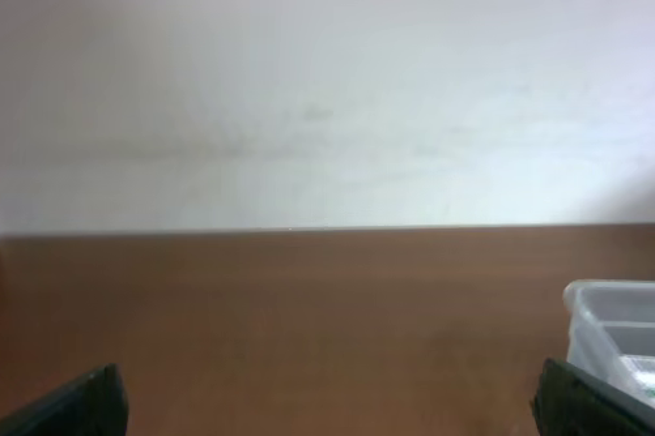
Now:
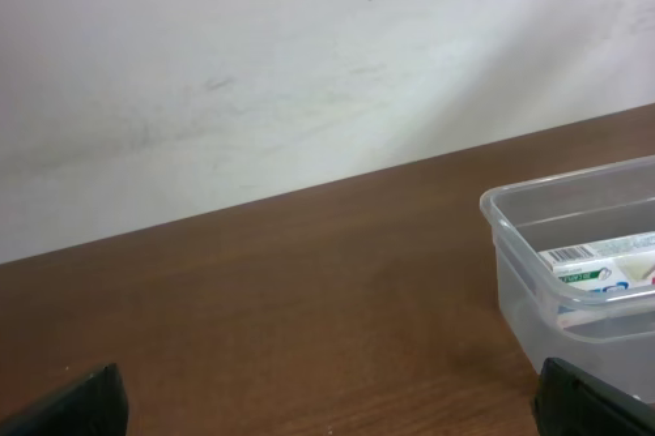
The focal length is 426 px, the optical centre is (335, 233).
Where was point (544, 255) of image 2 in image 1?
[625, 360]
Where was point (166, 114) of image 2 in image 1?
[264, 132]
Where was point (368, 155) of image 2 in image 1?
[442, 210]
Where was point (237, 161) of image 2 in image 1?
[316, 188]
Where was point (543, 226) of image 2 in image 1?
[625, 330]
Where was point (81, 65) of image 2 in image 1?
[201, 75]
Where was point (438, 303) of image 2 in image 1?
[495, 378]
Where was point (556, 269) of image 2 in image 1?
[635, 379]
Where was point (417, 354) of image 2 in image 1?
[467, 426]
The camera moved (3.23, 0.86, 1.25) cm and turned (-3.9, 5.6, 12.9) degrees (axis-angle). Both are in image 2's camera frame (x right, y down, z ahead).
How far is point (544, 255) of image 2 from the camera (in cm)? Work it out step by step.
Same point in image 1: (625, 360)
Lens distortion: small
Without the rotation = (625, 360) rotated by (3.9, -5.6, -12.9) degrees = (581, 265)
Shift in x = 581 − 544 = 37 px
Pixels from centre = 581 − 335 = 246 px
Depth = (focal length × move right − pixels from centre × move ahead) / shift = (426 × 3.23 − 246 × 1.25) / 37 = (1375.98 − 307.5) / 37 = 1068.48 / 37 = 28.9 cm
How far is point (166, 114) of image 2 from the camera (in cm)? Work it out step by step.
Same point in image 1: (264, 132)
Lens distortion: small
Without the rotation = (264, 132) rotated by (3.9, -5.6, -12.9) degrees = (194, 122)
Shift in x = 194 − 166 = 28 px
Pixels from centre = 194 − 335 = -141 px
Depth = (focal length × move right − pixels from centre × move ahead) / shift = (426 × 3.23 − (-141) × 1.25) / 28 = (1375.98 − (-176.25)) / 28 = 1552.23 / 28 = 55.4 cm
